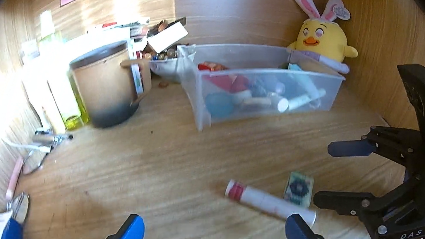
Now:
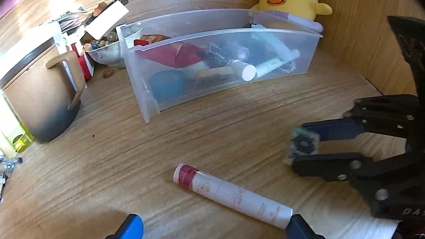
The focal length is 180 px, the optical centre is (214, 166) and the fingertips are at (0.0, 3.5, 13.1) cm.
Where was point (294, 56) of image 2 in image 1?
[320, 95]
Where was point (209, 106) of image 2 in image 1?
[249, 127]
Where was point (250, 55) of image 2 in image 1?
[285, 90]
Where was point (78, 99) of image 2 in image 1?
[140, 99]
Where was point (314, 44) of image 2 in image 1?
[337, 86]
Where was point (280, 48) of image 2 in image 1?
[309, 87]
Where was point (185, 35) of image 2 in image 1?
[240, 69]
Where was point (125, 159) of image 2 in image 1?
[180, 154]
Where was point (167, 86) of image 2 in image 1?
[219, 105]
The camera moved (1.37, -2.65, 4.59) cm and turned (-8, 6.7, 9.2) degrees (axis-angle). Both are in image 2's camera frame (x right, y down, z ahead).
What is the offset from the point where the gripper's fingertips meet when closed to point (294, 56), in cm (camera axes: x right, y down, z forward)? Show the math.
Same point in image 1: (320, 95)
Lens distortion: too large to triangulate
Estimated depth ≈ 19.4 cm
Right of the camera ≈ 10.8 cm
Down from the camera ≈ -14.8 cm
From the fingertips = (right, down, depth) - fingertips = (10.8, -14.8, 19.4) - (0.0, 3.5, 13.1) = (10.8, -18.3, 6.3) cm
If I closed now, would that point be between the fingertips? no
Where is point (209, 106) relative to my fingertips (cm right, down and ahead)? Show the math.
Same point in image 1: (249, 127)
Lens distortion: too large to triangulate
Estimated depth ≈ 18.0 cm
Right of the camera ≈ -0.6 cm
Down from the camera ≈ -6.2 cm
From the fingertips = (right, down, depth) - fingertips = (-0.6, -6.2, 18.0) - (0.0, 3.5, 13.1) = (-0.6, -9.7, 4.9) cm
If I closed now, would that point be between the fingertips? no
